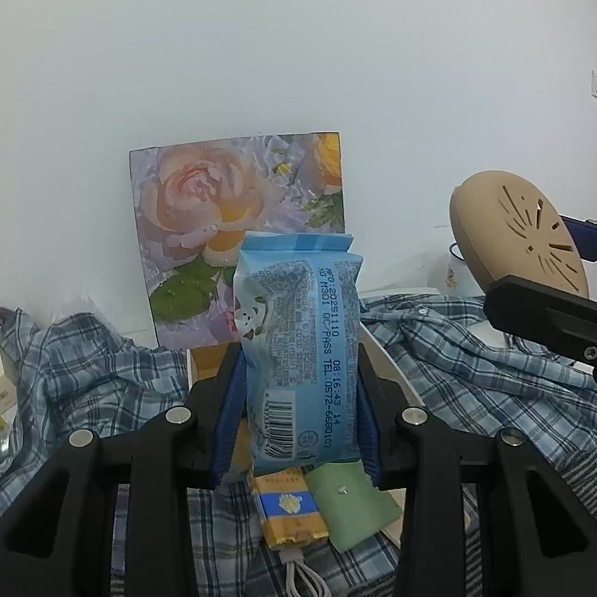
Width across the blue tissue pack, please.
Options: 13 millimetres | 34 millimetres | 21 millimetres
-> 34 millimetres
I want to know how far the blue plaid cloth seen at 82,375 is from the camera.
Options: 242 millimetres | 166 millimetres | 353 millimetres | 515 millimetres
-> 353 millimetres
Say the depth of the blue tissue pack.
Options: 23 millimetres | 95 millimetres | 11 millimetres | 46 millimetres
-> 95 millimetres
